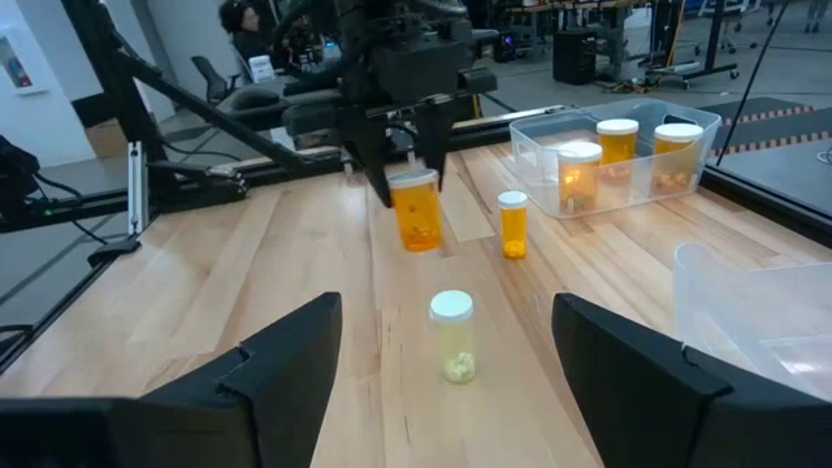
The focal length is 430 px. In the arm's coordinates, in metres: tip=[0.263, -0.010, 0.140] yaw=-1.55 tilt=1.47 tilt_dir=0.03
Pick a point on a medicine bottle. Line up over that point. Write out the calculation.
Medicine bottle: at (416, 211)
Spot straight below the gripper: below the image
Gap right in the image ≈ -0.022 m
Gap up in the image ≈ 0.256 m
Image right, in the arm's axes = (cos(yaw), sin(yaw)) = (cos(-1.55), sin(-1.55)) = (0.021, -1.000)
Image up, in the arm's axes = (-sin(yaw), cos(yaw)) = (1.000, 0.021)
Move = gap right · image right + gap up · image up = -0.022 · (0.021, -1.000) + 0.256 · (1.000, 0.021) = (0.256, 0.027) m
Target = tip + move = (0.263, -0.010) + (0.256, 0.027) = (0.519, 0.017) m
Distance to move = √(0.256² + 0.027²) = 0.257 m
Lined up to begin with (within 0.02 m)? 0.257 ≥ 0.02, so no
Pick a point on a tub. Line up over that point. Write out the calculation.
Tub: at (618, 176)
Spot straight below the gripper: below the image
Gap right in the image ≈ 0.192 m
Gap up in the image ≈ 0.342 m
Image right, in the arm's axes = (cos(yaw), sin(yaw)) = (cos(-1.55), sin(-1.55)) = (0.021, -1.000)
Image up, in the arm's axes = (-sin(yaw), cos(yaw)) = (1.000, 0.021)
Move = gap right · image right + gap up · image up = 0.192 · (0.021, -1.000) + 0.342 · (1.000, 0.021) = (0.346, -0.185) m
Target = tip + move = (0.263, -0.010) + (0.346, -0.185) = (0.609, -0.195) m
Distance to move = √(0.346² + (-0.185)²) = 0.392 m
Lined up to begin with (within 0.02 m)? 0.392 ≥ 0.02, so no
